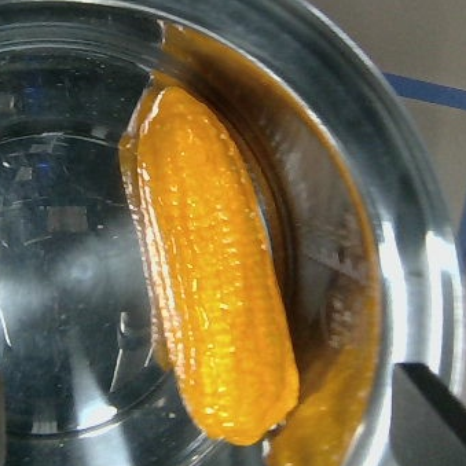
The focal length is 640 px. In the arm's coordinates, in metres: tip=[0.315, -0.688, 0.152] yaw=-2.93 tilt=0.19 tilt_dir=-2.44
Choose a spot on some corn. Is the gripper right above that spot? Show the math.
Corn: at (219, 322)
Going straight down, the gripper lands at: (129, 285)
Gap right in the image ~ 0.025 m
Gap up in the image ~ -0.002 m
Image right, in the arm's axes = (cos(yaw), sin(yaw)) = (cos(-2.93), sin(-2.93)) = (-0.978, -0.210)
Image up, in the arm's axes = (-sin(yaw), cos(yaw)) = (0.210, -0.978)
Move = gap right * image right + gap up * image up = 0.025 * (-0.978, -0.210) + (-0.002) * (0.210, -0.978) = (-0.025, -0.003) m
Goal = tip + move = (0.315, -0.688) + (-0.025, -0.003) = (0.290, -0.691) m
Length of the move = sqrt((-0.025)**2 + (-0.003)**2) = 0.025 m
Lined up (within 0.02 m)? 0.025 >= 0.02, so no
